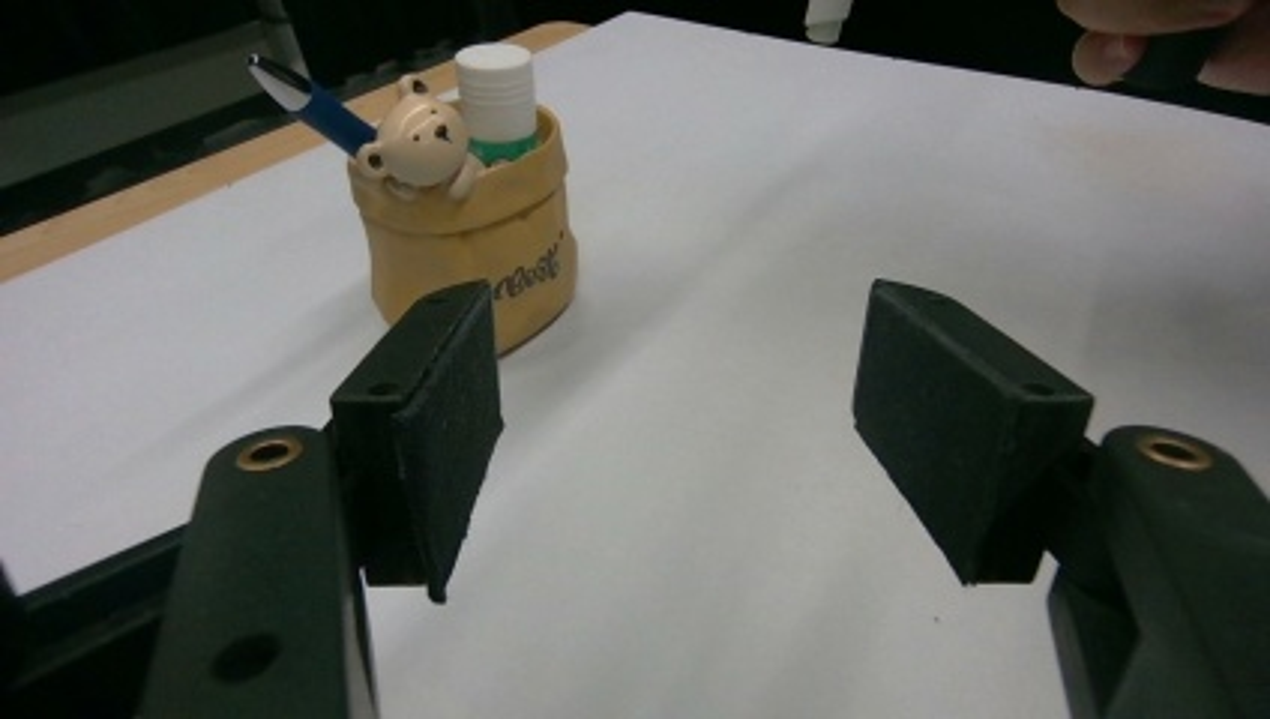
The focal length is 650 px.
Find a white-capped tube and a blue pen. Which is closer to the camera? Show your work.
White-capped tube: pixel (495, 91), depth ≈ 21.3 cm
Blue pen: pixel (316, 103), depth ≈ 18.1 cm
Compare the depths: 18.1 < 21.3
Closer to the camera: blue pen
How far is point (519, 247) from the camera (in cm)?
23.8
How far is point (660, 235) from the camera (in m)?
0.327
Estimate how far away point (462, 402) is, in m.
0.091
